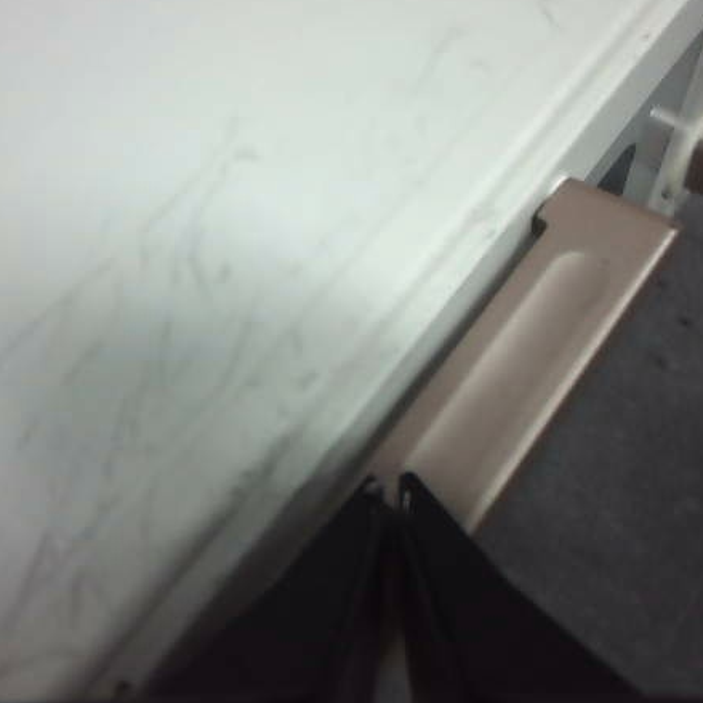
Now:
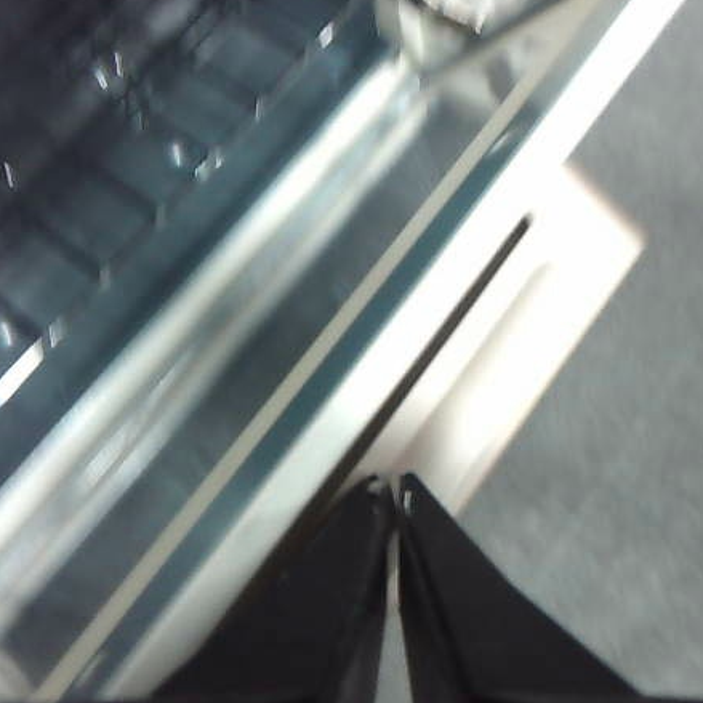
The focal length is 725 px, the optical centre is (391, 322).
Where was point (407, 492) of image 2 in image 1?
on the gripper
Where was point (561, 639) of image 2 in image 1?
on the gripper
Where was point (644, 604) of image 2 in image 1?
out of view
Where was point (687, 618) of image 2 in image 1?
out of view
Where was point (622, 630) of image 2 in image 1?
out of view
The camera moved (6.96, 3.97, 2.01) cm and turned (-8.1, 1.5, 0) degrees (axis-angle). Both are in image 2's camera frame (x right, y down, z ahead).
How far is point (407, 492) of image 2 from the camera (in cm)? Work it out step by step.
In image 1: it moves with the camera, so can't triangulate
Estimated depth ≈ 11.0 cm
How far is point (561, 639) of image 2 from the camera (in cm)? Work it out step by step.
In image 1: it moves with the camera, so can't triangulate
Estimated depth ≈ 7.4 cm
